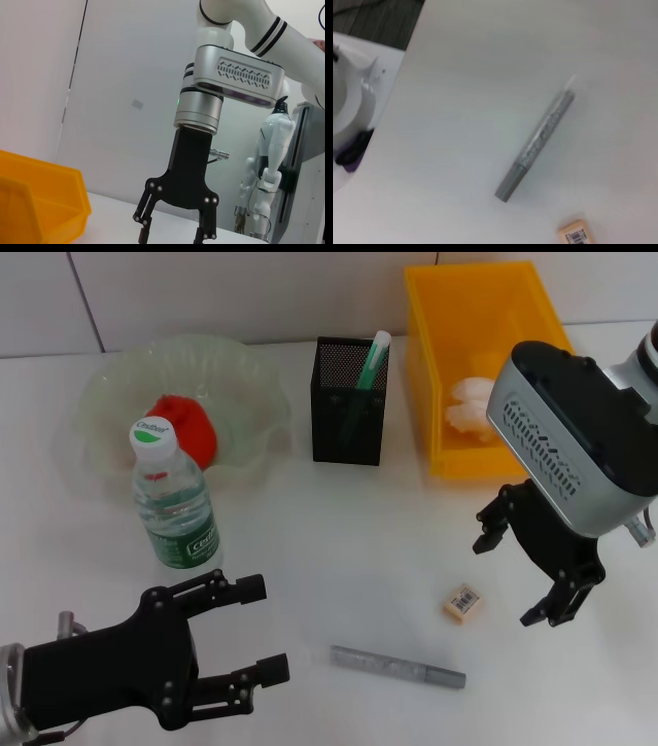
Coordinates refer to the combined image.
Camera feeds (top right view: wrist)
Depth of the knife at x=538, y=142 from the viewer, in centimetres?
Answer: Roughly 27.0 centimetres.
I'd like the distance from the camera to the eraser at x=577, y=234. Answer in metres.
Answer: Looks like 0.259 metres.
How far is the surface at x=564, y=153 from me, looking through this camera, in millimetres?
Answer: Somewhere near 279 millimetres.
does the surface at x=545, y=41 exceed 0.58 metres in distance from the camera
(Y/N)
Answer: N
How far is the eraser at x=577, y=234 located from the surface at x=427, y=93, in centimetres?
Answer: It's about 17.6 centimetres.
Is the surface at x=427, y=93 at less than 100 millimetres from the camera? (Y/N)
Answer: N
